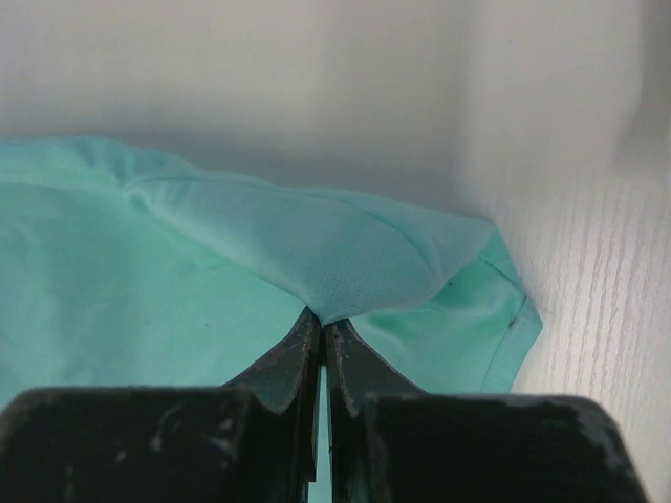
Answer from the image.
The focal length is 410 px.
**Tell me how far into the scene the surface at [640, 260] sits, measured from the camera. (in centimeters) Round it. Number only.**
20

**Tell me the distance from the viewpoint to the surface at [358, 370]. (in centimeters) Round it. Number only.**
9

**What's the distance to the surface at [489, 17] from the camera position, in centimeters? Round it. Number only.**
21

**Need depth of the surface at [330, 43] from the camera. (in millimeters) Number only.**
238

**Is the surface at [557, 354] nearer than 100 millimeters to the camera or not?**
Nope.

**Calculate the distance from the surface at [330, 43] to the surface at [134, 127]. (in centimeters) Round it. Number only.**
16

